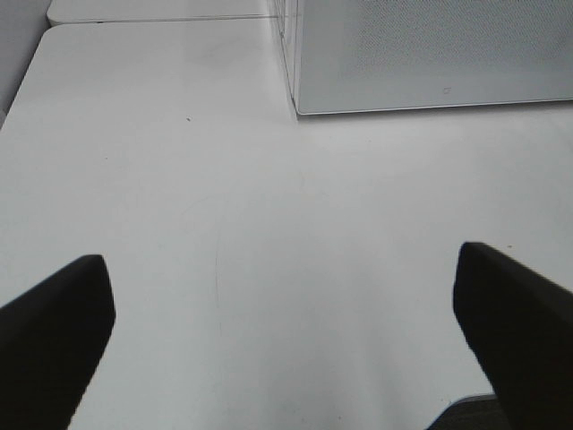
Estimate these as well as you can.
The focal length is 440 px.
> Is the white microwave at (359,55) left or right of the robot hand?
right
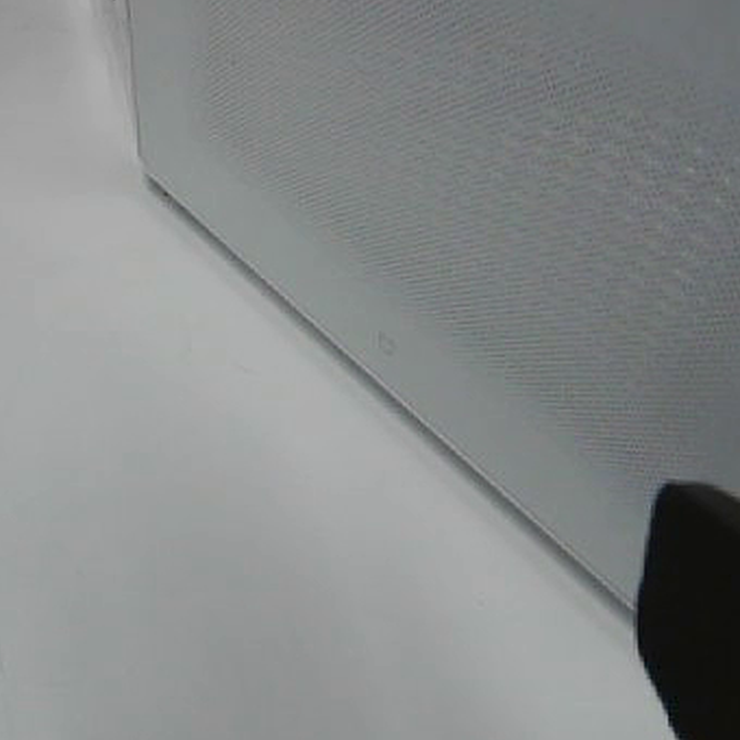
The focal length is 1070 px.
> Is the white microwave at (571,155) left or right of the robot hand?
right
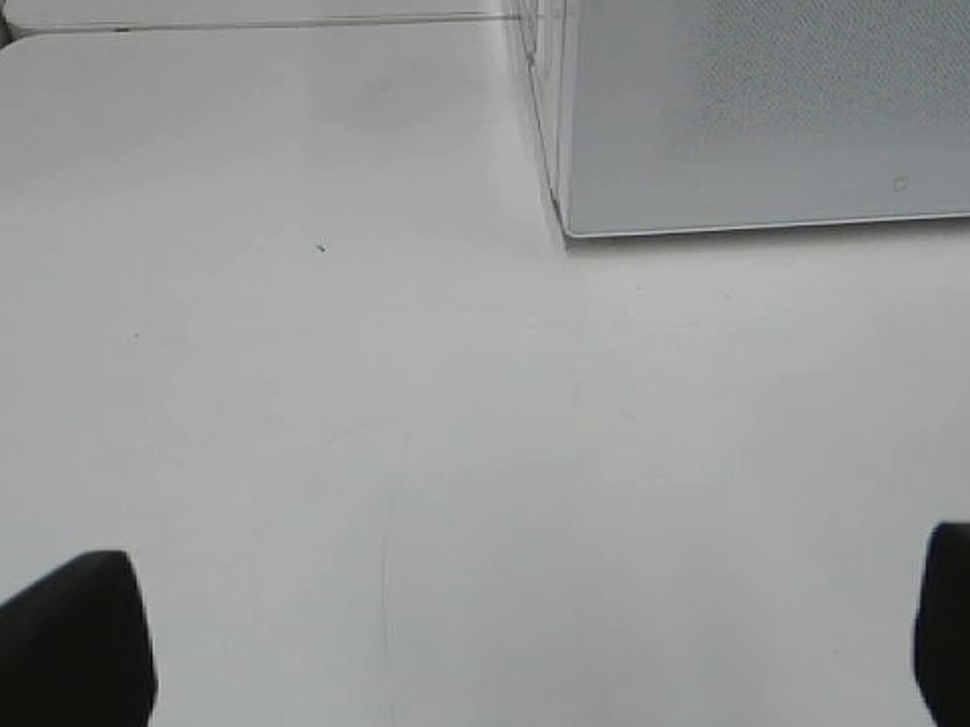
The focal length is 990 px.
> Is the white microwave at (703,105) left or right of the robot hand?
right
